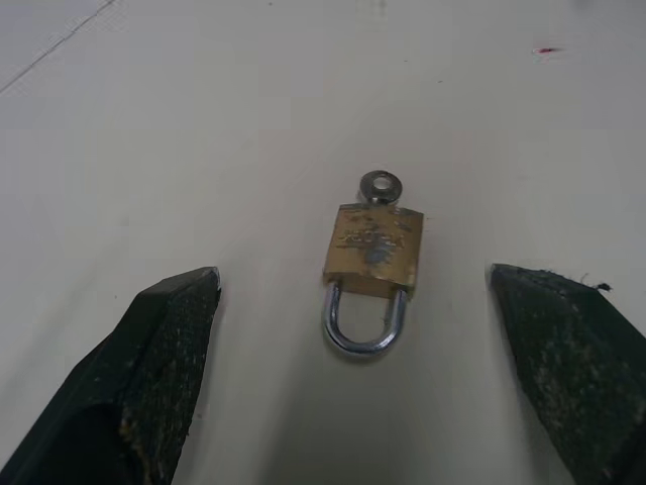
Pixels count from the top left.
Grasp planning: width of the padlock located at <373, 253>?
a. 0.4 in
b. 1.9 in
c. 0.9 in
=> c
